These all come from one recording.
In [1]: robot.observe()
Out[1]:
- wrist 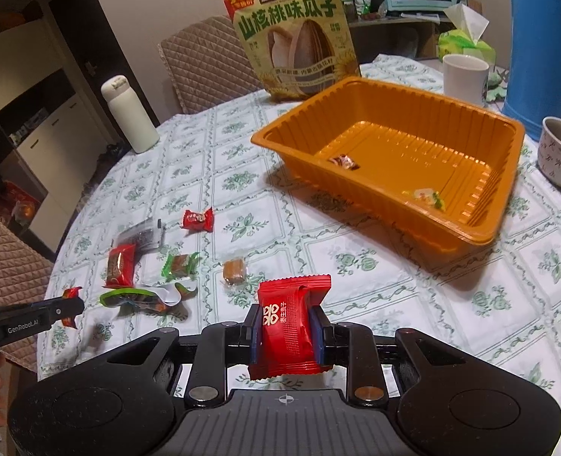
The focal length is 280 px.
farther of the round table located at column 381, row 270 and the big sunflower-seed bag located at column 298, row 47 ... the big sunflower-seed bag
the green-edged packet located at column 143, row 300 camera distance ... 0.265 meters
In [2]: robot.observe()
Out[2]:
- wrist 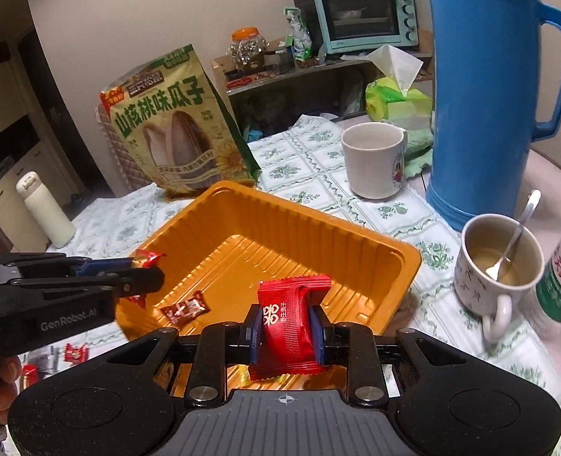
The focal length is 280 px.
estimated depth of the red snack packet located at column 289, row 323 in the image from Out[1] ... 0.121 meters
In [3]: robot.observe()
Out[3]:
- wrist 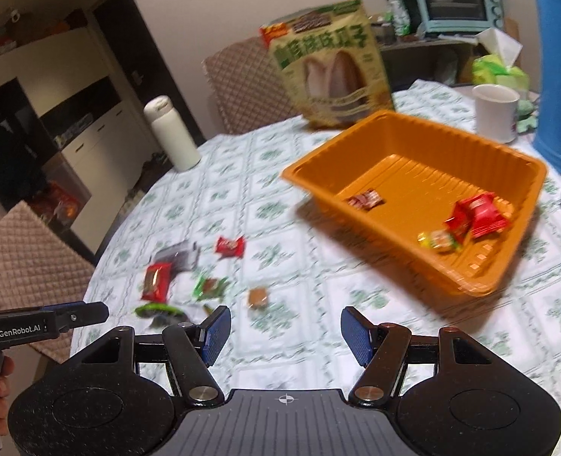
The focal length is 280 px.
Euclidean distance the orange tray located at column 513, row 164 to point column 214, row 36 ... 1.355 meters
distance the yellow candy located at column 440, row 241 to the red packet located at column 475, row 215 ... 0.053 meters
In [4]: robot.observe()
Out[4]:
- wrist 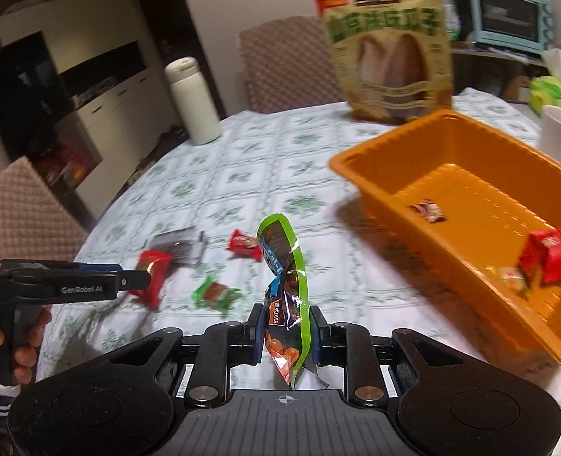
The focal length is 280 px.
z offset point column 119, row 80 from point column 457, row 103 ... 1.691 meters
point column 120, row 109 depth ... 2.112 meters
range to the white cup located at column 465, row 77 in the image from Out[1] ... 0.330 meters
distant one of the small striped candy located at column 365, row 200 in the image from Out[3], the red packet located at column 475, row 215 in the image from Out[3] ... the small striped candy
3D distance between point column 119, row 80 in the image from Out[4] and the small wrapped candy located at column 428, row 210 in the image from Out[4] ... 2.941 meters
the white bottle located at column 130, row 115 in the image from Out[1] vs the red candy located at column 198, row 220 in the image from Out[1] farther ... the white bottle
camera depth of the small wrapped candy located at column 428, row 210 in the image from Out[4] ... 0.262 meters
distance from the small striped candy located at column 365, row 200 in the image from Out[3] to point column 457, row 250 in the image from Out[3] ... 0.132 meters
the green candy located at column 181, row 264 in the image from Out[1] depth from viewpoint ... 0.294 meters
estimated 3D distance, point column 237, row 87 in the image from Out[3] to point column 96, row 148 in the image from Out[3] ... 1.794 meters
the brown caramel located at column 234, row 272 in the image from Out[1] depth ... 0.272 meters
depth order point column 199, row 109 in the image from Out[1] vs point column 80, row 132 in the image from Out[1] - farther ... point column 80, row 132 in the image from Out[1]
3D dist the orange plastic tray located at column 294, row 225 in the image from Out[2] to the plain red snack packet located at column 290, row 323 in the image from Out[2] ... 0.181 meters
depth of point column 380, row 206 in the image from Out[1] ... 0.259 meters
